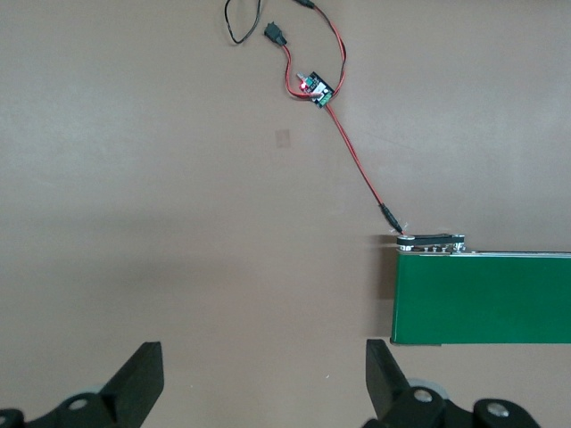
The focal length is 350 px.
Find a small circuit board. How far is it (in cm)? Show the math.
Location: (312, 84)
Endpoints: (301, 73), (328, 101)
Span in the image = √((328 - 301)² + (101 - 73)²) = 39 px
Physical span ≈ 6.3 cm
Depth = focal length × physical span / span in the image = 350 × 6.3 / 39 = 56.5 cm
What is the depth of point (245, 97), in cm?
56.0
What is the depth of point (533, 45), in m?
0.564
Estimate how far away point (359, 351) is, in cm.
63.3
